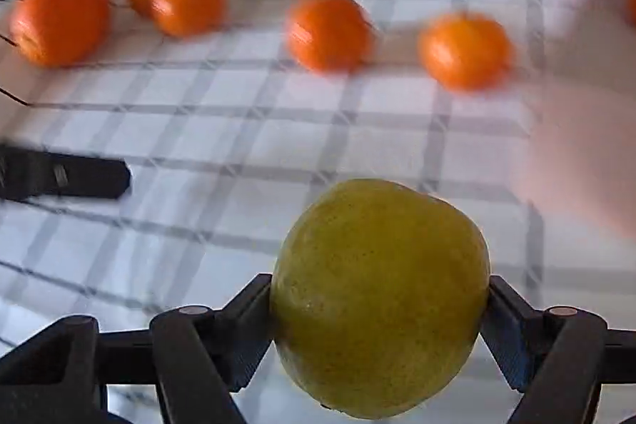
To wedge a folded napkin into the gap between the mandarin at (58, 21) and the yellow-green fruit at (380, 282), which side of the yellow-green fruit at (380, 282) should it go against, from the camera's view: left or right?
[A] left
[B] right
A

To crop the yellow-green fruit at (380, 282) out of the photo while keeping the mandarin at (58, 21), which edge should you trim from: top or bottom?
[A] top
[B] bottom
B

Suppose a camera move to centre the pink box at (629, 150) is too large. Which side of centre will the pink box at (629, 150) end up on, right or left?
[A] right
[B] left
B

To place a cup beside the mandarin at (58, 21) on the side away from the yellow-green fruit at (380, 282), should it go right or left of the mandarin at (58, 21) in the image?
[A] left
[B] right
A

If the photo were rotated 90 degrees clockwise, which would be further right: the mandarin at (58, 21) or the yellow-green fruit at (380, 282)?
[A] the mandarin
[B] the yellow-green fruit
A

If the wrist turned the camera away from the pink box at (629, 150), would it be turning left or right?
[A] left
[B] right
A

